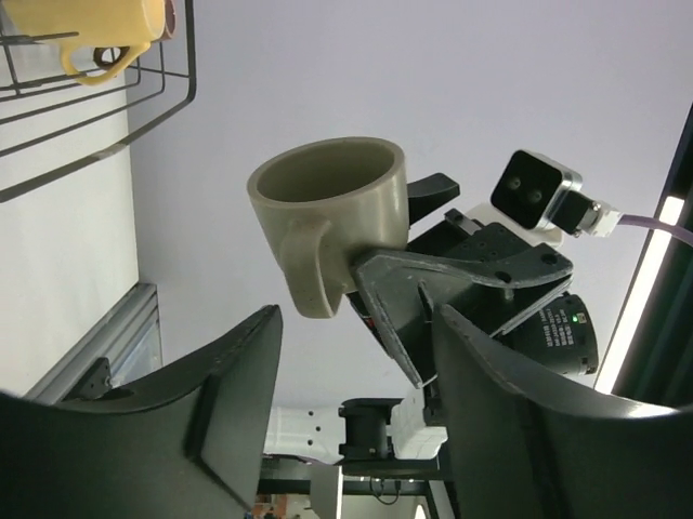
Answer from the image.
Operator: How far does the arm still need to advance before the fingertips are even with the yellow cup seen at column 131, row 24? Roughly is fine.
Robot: 0.29 metres
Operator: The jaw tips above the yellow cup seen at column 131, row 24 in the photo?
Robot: no
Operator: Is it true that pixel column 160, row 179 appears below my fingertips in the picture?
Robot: no
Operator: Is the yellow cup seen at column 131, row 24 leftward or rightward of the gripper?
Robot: left
